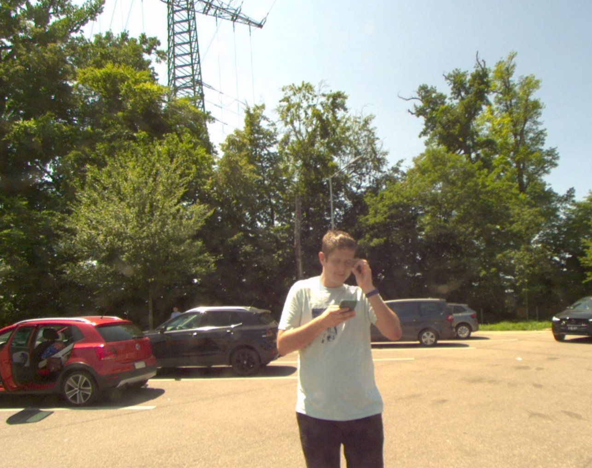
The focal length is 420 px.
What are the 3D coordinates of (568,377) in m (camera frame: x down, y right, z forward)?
(2.98, 5.83, 8.05)

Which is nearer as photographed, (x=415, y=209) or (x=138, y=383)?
(x=138, y=383)

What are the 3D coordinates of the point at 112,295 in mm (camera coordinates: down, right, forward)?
(2567, -7344, 17591)

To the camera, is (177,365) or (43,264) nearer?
(177,365)

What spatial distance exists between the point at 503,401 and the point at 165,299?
18.5m

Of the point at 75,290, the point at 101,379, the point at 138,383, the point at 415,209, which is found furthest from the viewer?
the point at 415,209

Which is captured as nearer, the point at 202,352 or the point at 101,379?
the point at 101,379

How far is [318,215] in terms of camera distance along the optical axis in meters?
33.5

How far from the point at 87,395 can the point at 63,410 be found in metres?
1.03

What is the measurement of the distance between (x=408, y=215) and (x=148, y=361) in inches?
849

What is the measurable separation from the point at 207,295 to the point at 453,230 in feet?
54.4

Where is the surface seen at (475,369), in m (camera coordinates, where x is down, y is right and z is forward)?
(3.23, 4.36, 9.38)

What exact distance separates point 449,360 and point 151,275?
12.4m

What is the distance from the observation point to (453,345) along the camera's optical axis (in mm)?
14846

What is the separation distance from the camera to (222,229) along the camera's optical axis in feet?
88.7

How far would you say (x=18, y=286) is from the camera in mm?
20816

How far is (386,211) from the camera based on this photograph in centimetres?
2715

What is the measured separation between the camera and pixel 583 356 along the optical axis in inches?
427

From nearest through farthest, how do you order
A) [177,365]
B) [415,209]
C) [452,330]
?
[177,365]
[452,330]
[415,209]

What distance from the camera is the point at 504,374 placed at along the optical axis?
8.60 metres

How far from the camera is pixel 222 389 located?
8.52 metres

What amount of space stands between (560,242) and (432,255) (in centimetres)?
1374

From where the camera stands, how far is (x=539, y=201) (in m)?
33.3
